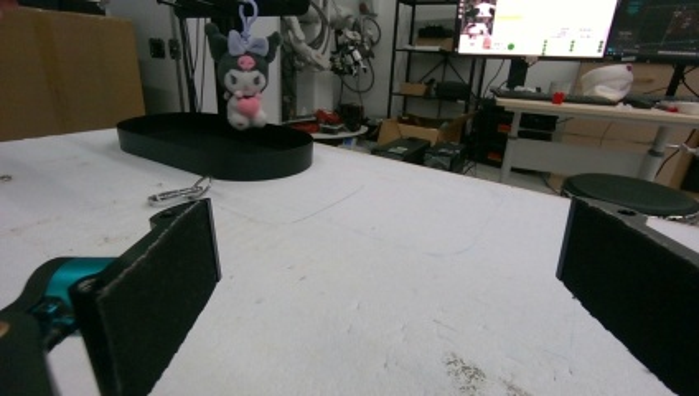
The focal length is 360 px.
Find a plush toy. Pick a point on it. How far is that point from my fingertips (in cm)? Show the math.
Where the fingertips would meet: at (377, 225), depth ~ 11.2 cm
Plush toy: at (243, 53), depth ~ 44.3 cm
Ahead = object depth - fingertip depth = 44.3 - 11.2 = 33.1 cm
Right of the fingertips ~ -14.0 cm
Down from the fingertips ~ -18.9 cm
Total distance = sqrt(ahead**2 + right**2 + down**2) = sqrt(33.1**2 + (-14.0)**2 + (-18.9)**2) = 40.6 cm
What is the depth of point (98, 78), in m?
1.576
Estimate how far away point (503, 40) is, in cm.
150.8
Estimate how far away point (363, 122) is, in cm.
322.8
